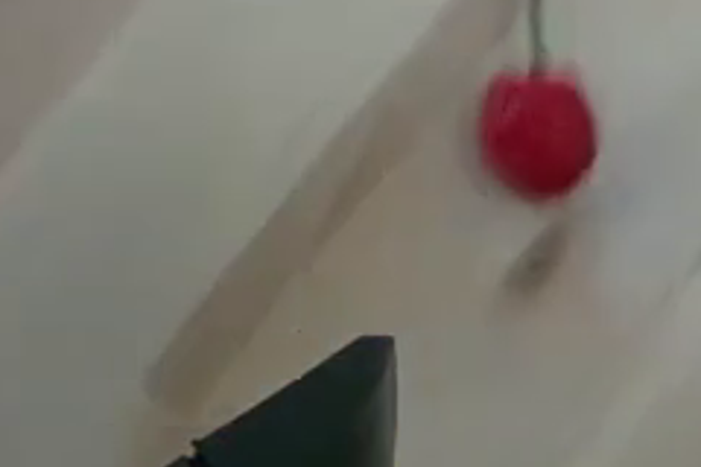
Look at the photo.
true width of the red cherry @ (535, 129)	2.3cm
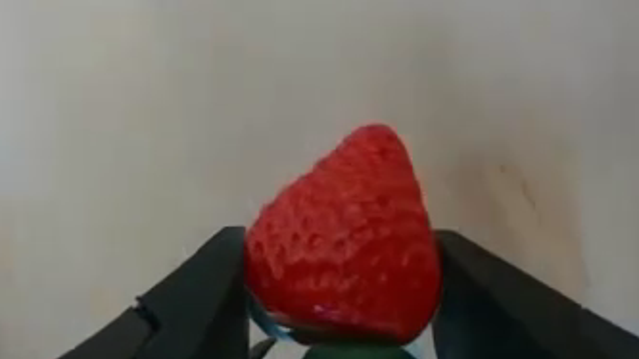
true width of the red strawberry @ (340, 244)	2.7cm
